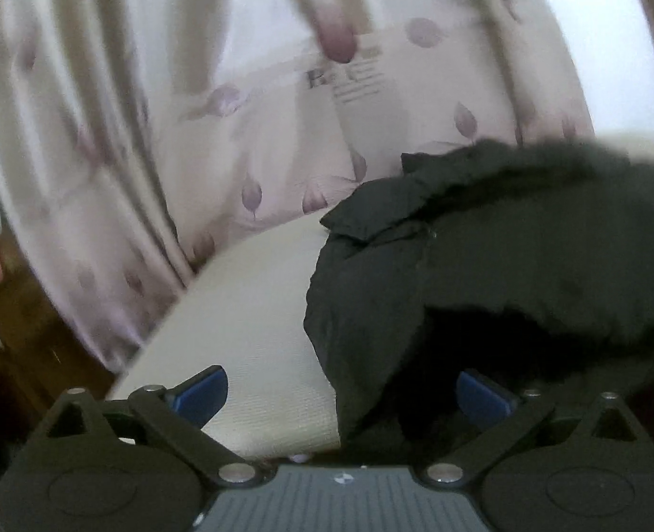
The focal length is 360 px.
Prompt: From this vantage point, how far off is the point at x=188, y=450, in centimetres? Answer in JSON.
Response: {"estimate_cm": 6.5}

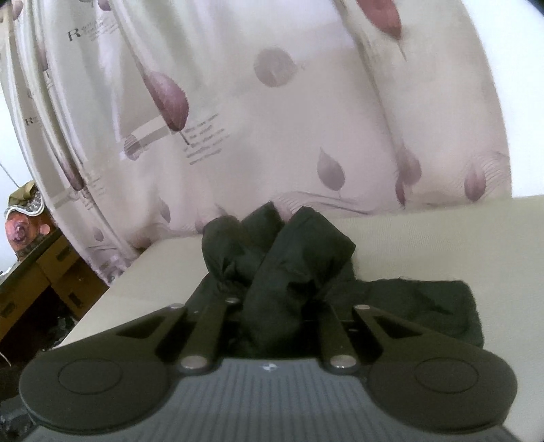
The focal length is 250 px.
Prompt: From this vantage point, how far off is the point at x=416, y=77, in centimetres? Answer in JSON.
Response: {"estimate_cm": 30.8}

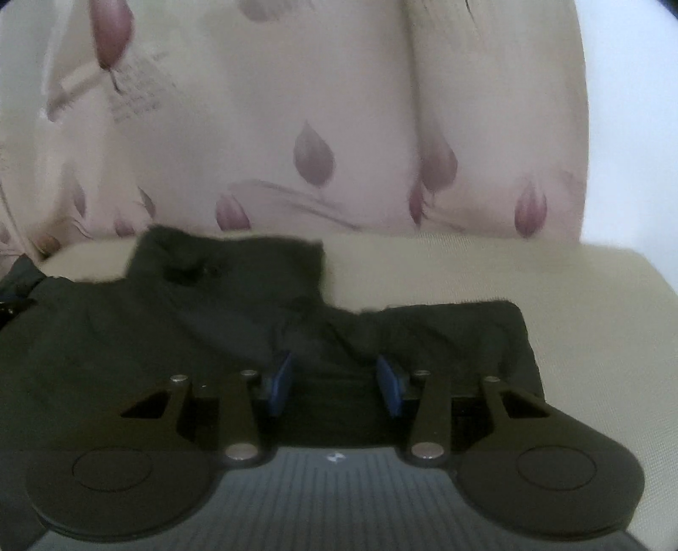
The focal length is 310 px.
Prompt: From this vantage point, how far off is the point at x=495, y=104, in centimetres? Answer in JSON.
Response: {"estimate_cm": 29.9}

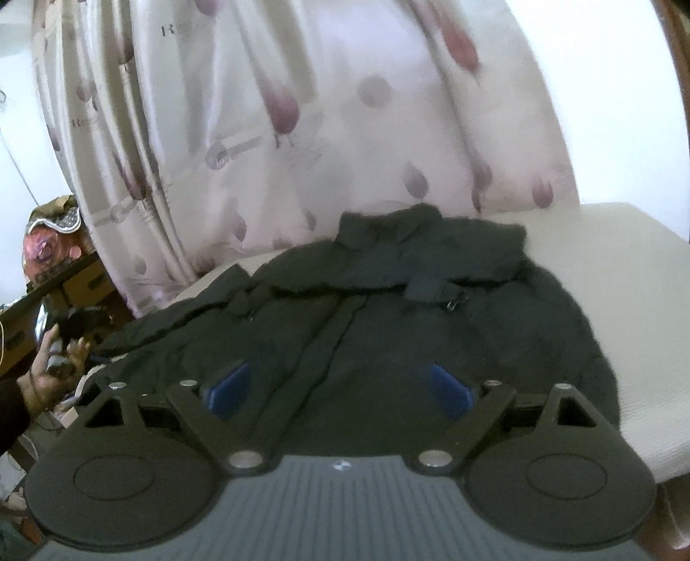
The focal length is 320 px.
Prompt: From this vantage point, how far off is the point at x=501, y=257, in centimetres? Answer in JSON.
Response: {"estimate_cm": 41.8}

